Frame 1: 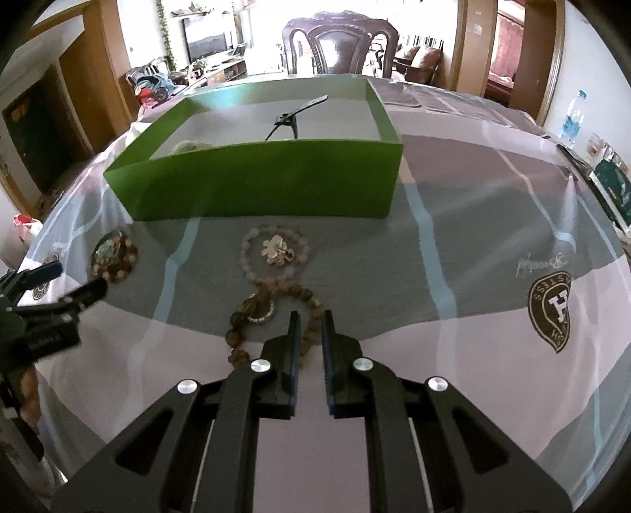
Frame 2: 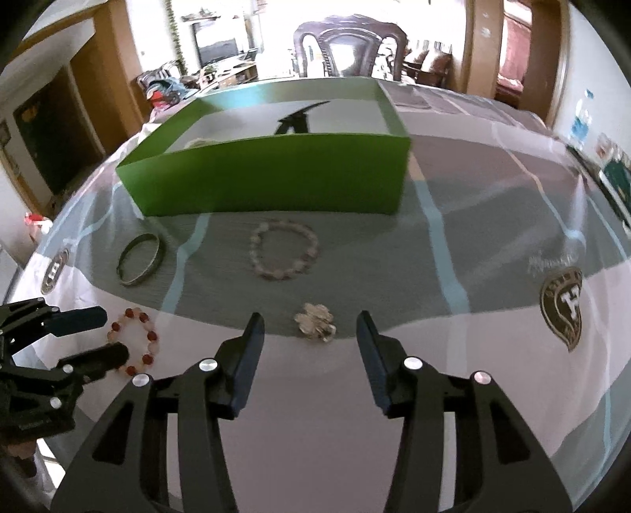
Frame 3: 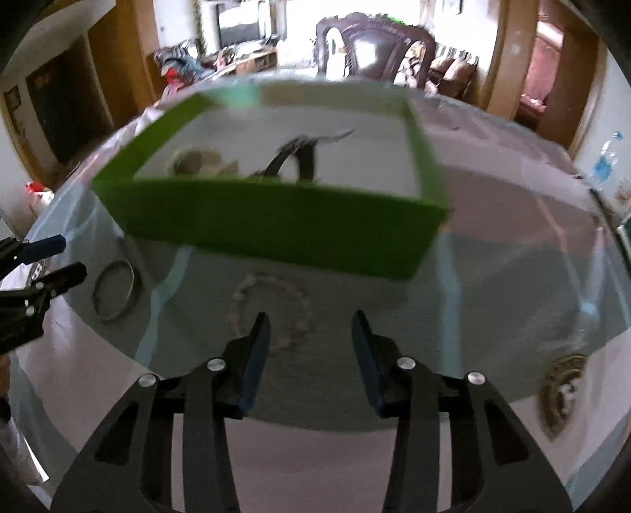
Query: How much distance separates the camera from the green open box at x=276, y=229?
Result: The green open box at x=276, y=229 sits about 141 millimetres away.
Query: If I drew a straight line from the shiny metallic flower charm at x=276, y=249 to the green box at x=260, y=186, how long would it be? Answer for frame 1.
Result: Somewhere around 52 millimetres.
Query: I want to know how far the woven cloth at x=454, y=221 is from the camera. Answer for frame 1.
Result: I'd estimate 197 millimetres.
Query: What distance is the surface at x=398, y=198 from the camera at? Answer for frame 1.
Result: Roughly 217 millimetres from the viewpoint.
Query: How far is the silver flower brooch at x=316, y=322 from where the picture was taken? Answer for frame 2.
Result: Maybe 147 millimetres.
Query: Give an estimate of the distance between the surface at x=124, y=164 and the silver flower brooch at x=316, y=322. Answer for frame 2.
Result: roughly 247 millimetres
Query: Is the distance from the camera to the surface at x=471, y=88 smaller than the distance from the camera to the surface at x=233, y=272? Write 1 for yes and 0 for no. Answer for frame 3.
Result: 0
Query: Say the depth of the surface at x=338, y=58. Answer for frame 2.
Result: The camera is 710 millimetres from the surface at x=338, y=58.
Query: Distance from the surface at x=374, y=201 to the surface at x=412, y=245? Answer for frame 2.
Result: About 46 millimetres apart.
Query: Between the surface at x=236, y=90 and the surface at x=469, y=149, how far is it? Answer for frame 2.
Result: 351 millimetres
